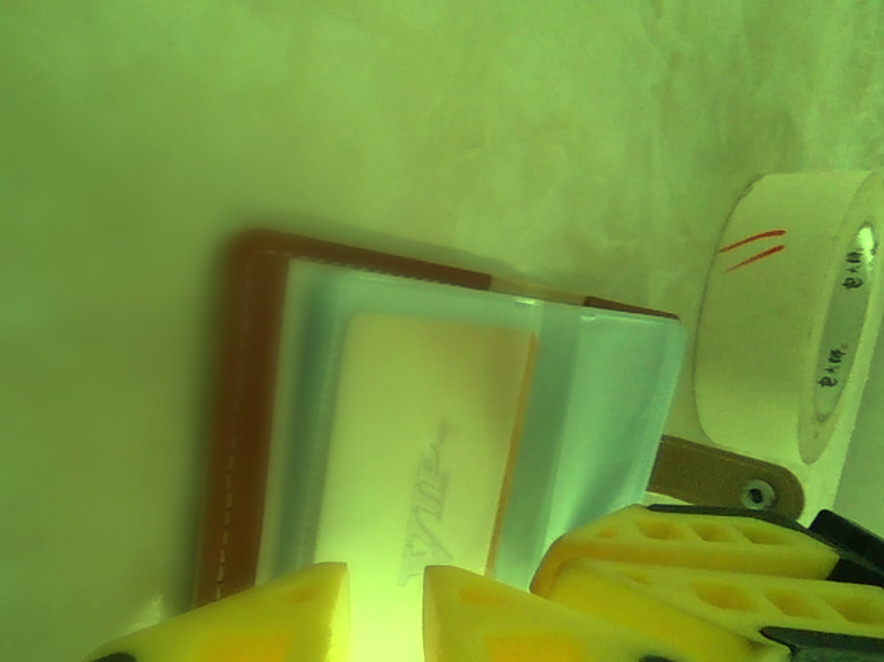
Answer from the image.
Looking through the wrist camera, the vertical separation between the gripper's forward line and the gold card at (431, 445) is one centimetre up.
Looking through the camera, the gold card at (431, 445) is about twelve centimetres away.
